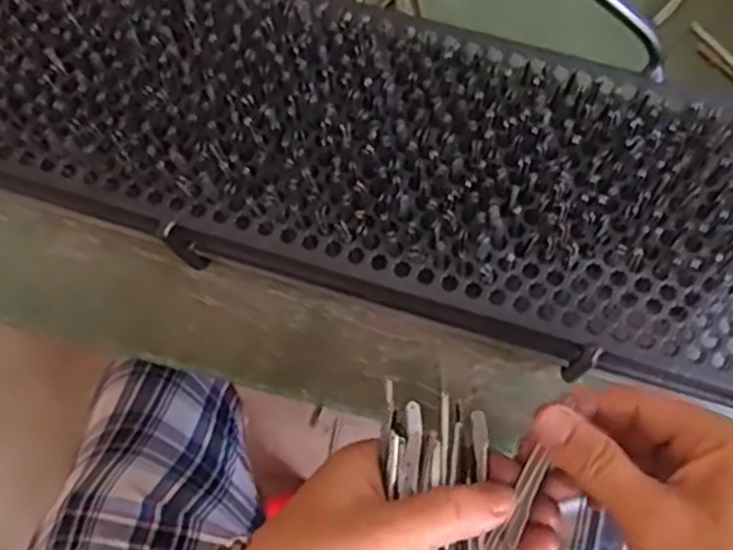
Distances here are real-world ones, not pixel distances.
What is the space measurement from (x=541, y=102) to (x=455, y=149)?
4.9 cm

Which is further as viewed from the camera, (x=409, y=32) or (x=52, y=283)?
(x=52, y=283)

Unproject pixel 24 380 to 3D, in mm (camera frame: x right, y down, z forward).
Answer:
(-473, 148, 1064)

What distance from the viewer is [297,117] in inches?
14.94

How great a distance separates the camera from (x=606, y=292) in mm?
349

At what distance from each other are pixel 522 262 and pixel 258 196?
0.133 m

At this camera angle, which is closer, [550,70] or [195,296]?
[550,70]

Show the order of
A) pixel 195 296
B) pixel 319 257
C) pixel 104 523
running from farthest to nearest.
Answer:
pixel 104 523 → pixel 195 296 → pixel 319 257

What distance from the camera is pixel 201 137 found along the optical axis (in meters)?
0.379

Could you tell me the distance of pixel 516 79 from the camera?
372mm

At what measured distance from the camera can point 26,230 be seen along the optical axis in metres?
0.457

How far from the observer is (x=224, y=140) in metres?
0.377

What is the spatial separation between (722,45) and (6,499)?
1.012 meters

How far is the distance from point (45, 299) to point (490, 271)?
268mm

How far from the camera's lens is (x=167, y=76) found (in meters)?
0.390

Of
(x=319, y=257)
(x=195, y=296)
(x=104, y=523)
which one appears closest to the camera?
(x=319, y=257)

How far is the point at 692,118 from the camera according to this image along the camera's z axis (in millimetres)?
361

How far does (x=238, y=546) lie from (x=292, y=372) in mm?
144

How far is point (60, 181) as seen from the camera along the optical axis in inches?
15.55

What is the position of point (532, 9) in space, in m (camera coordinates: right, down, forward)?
(0.103, -0.162, 0.464)

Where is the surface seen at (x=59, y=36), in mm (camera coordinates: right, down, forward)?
(-158, -122, 401)

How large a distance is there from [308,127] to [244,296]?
0.359 feet
